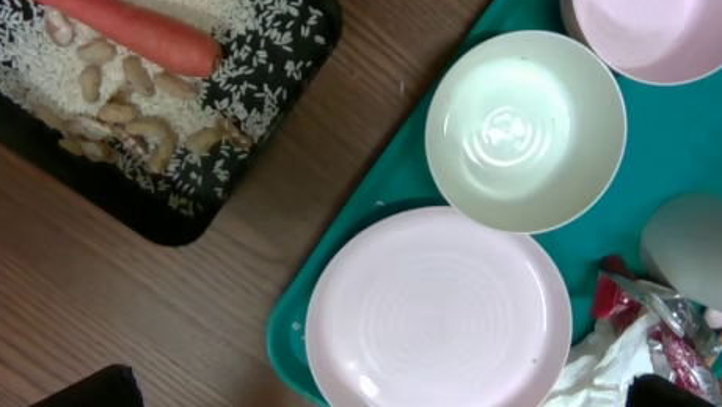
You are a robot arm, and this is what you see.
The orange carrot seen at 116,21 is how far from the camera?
31.1 centimetres
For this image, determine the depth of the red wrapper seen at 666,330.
31.9 centimetres
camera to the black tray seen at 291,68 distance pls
33.5 centimetres
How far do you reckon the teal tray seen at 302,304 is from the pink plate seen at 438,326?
10.0 centimetres
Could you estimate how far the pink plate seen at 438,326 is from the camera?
36.9 centimetres
